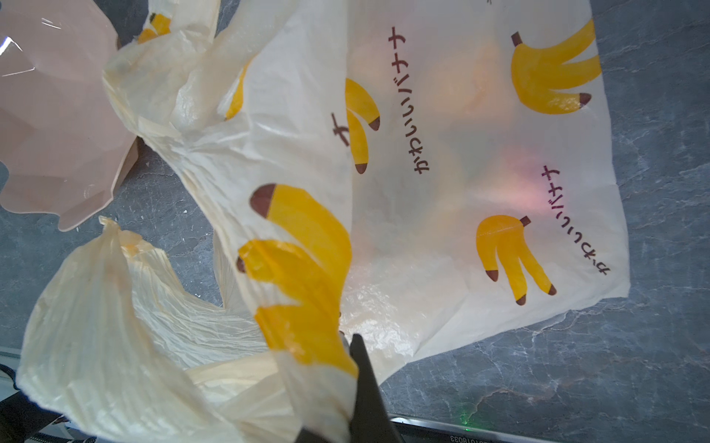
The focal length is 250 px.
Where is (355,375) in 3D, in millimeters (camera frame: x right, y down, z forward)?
(2, 44, 71)

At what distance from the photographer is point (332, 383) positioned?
0.067 metres

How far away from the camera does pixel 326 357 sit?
72 millimetres

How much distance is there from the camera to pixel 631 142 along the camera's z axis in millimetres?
200

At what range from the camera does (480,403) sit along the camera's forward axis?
0.261 metres

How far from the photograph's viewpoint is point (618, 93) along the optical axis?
19.8 centimetres

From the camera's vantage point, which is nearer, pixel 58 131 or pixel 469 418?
pixel 469 418

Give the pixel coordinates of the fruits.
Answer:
(460, 91)

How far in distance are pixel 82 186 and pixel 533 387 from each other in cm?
55.1

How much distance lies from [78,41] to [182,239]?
246 mm

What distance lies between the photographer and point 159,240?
329 mm

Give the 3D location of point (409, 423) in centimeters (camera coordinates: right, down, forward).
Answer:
(6.9, 22.7, 28.3)

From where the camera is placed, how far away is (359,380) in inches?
2.76

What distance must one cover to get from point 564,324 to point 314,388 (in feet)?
0.885

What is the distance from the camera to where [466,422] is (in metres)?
0.271

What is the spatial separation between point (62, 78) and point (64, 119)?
0.153ft

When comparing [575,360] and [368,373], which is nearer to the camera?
[368,373]

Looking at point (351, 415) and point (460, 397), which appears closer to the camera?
point (351, 415)
